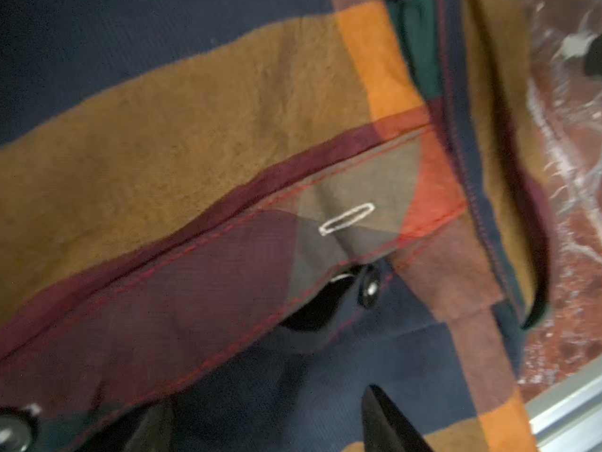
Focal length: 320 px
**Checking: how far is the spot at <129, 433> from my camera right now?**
70 mm

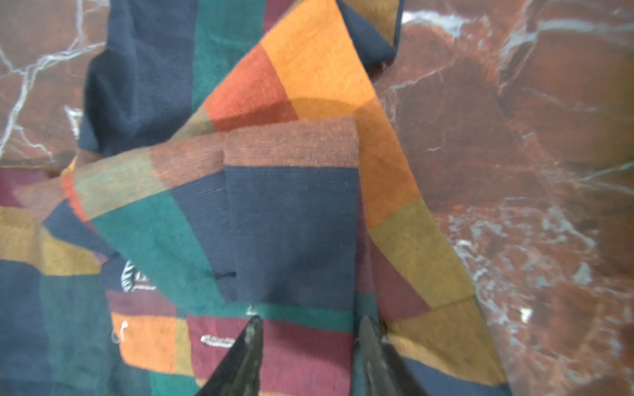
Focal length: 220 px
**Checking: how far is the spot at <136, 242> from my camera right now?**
101 mm

